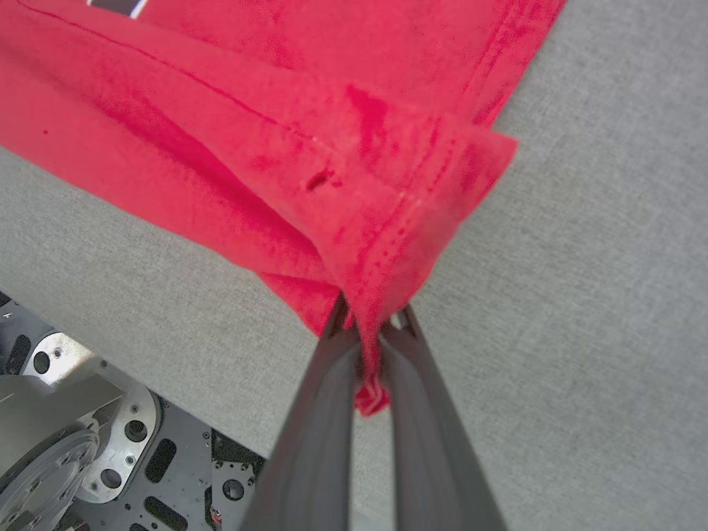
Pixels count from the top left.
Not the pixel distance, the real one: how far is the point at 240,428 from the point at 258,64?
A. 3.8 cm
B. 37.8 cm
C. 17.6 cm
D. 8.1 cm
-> C. 17.6 cm
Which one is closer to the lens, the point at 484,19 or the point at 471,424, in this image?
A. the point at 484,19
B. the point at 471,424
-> A. the point at 484,19
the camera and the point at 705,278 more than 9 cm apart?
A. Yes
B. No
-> A. Yes
